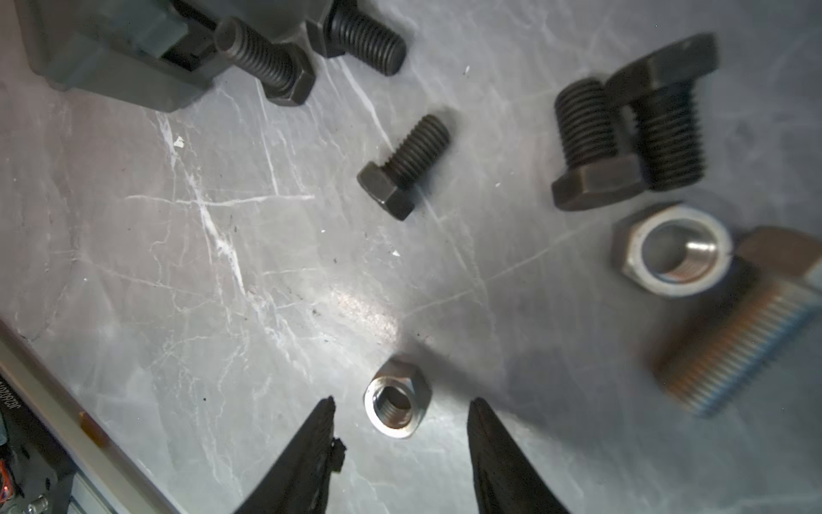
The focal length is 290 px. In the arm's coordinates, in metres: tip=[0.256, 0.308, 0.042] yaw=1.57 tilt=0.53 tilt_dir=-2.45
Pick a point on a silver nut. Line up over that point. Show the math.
Silver nut: at (398, 406)
Going straight down, the gripper lands at: (413, 388)
Offset right in the image ≈ -0.008 m
Offset up in the image ≈ -0.011 m
Image right, in the arm's axes = (cos(yaw), sin(yaw)) = (cos(1.57), sin(1.57)) = (0.001, 1.000)
Image up, in the arm's axes = (-sin(yaw), cos(yaw)) = (-1.000, 0.001)
Move = offset right × image right + offset up × image up = -0.008 × (0.001, 1.000) + (-0.011) × (-1.000, 0.001) = (0.011, -0.008) m
Goal = tip + move = (0.256, 0.308) + (0.011, -0.008) = (0.267, 0.300) m
Distance to move = √(0.011² + (-0.008)²) = 0.014 m
Lined up before moving (within 0.02 m)? 0.014 < 0.02, so yes
